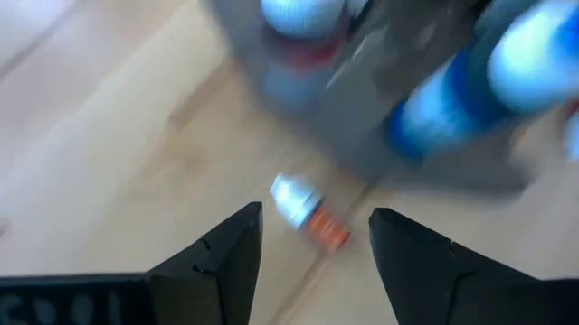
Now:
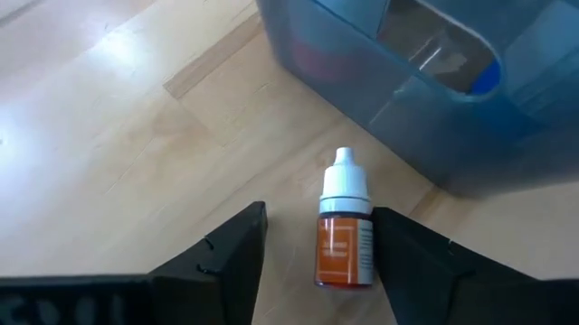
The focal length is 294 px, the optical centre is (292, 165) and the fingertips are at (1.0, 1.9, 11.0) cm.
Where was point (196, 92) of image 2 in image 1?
[194, 124]
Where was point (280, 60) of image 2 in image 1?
[257, 98]
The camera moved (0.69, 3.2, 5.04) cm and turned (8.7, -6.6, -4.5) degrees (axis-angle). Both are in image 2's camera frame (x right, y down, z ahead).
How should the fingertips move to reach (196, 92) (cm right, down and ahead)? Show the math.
Same point in image 1: (194, 124)
Lens distortion: small
Without the rotation = (194, 124) rotated by (-8.7, 6.6, 4.5) degrees = (233, 164)
Shift in y = 164 − 92 = 72 px
Pixels from centre = 164 − 165 = -1 px
Depth = (focal length × move down − pixels from centre × move ahead) / shift = (294 × 3.2 − (-1) × 5.04) / 72 = (940.8 − (-5.04)) / 72 = 945.84 / 72 = 13.1 cm
Right of the camera = (x − centre x) × depth / focal length = (196 − 292) × 13.1 / 294 = -4.3 cm
Down from the camera = (y − centre y) × depth / focal length = (92 − 165) × 13.1 / 294 = -3.3 cm
Offset = (right, down, depth) − fingertips = (-4.3, -3.3, 13.1) − (1.0, 1.9, 11.0) = (-5.3, -5.2, 2.1) cm
Would the fingertips close on that exact spot? no
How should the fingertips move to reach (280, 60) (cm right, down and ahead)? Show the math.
Same point in image 1: (257, 98)
Lens distortion: small
Without the rotation = (257, 98) rotated by (-8.7, 6.6, 4.5) degrees = (295, 143)
Shift in y = 143 − 60 = 83 px
Pixels from centre = 143 − 165 = -22 px
Depth = (focal length × move down − pixels from centre × move ahead) / shift = (294 × 3.2 − (-22) × 5.04) / 83 = (940.8 − (-110.88)) / 83 = 1051.68 / 83 = 12.7 cm
Right of the camera = (x − centre x) × depth / focal length = (280 − 292) × 12.7 / 294 = -0.5 cm
Down from the camera = (y − centre y) × depth / focal length = (60 − 165) × 12.7 / 294 = -4.5 cm
Offset = (right, down, depth) − fingertips = (-0.5, -4.5, 12.7) − (1.0, 1.9, 11.0) = (-1.5, -6.4, 1.7) cm
Would the fingertips close on that exact spot? no
